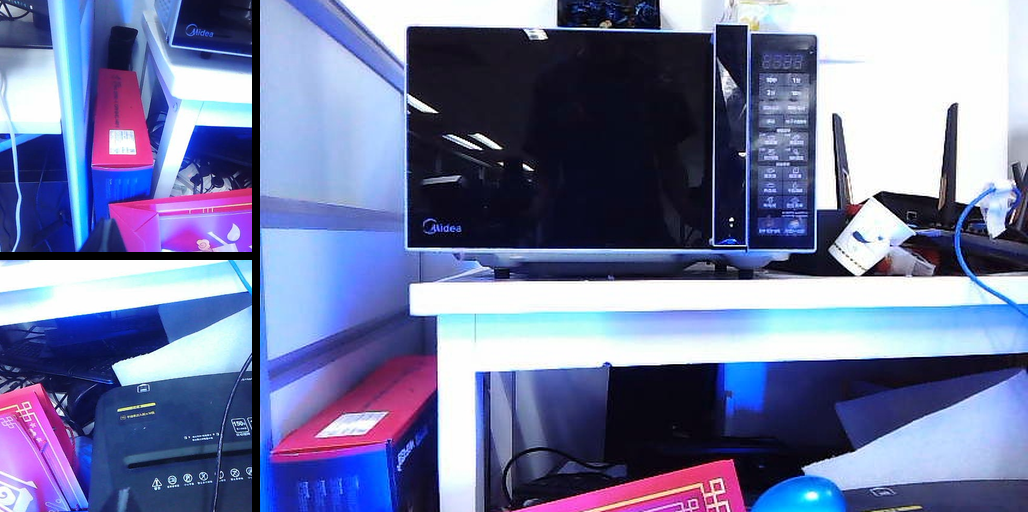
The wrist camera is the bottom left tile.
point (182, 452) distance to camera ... 400 mm
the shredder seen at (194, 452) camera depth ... 398 mm
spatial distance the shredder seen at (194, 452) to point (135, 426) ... 100 mm
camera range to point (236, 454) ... 385 mm
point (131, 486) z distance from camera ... 377 mm
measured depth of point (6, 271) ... 386 mm
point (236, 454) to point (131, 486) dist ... 154 mm
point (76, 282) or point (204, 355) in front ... Point (76, 282)
